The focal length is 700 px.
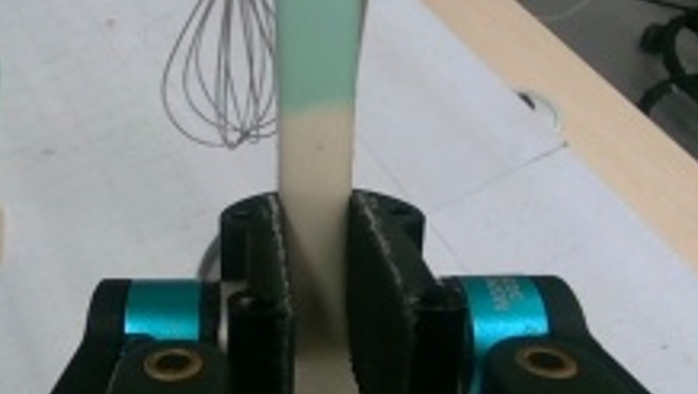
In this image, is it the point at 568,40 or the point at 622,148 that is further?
the point at 568,40

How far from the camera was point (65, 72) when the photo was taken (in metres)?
0.55

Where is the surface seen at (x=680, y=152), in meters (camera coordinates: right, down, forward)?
(0.250, -0.033, 0.578)

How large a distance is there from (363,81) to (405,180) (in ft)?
0.33

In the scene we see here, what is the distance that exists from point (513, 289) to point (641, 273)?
0.44 meters

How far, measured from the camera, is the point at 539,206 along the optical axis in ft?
1.68

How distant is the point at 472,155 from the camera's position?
1.745 ft

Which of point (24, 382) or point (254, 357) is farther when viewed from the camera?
point (24, 382)

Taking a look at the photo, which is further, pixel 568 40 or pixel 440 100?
pixel 568 40

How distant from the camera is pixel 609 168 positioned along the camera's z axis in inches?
22.07

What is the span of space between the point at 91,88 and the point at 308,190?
47.7 centimetres

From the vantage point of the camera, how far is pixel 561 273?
0.48 meters

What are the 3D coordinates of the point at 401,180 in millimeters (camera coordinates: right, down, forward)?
(36, -11, 513)

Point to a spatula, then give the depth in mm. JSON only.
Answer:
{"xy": [318, 84], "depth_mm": 107}

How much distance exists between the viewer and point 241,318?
0.07 m

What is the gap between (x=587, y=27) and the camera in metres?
1.60

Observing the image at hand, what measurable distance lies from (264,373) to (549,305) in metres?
0.03

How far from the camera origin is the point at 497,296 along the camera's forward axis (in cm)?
8.5
